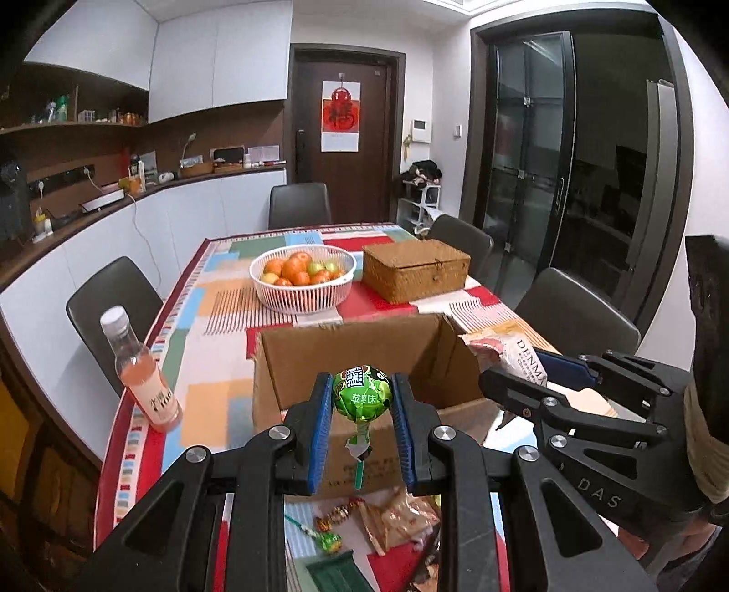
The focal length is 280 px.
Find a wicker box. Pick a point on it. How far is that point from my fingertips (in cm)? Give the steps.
Where the fingertips would meet: pixel (361, 382), depth ≈ 13.1 cm
Wicker box: pixel (414, 269), depth ≈ 62.1 cm
Forward = object depth - fingertip depth = 62.1 - 13.1 = 49.0 cm
Right of the fingertips ≈ 11.9 cm
Down from the fingertips ≈ -12.6 cm
Total distance = √(forward² + right² + down²) = √(49.0² + 11.9² + (-12.6)²) = 52.0 cm
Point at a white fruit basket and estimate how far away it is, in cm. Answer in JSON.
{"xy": [303, 277], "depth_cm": 59.1}
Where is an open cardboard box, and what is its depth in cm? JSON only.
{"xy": [319, 354], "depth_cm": 33.3}
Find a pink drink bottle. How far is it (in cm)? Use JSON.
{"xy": [141, 373], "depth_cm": 27.3}
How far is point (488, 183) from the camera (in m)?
1.722
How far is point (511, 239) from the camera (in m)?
1.634
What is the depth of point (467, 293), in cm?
71.4
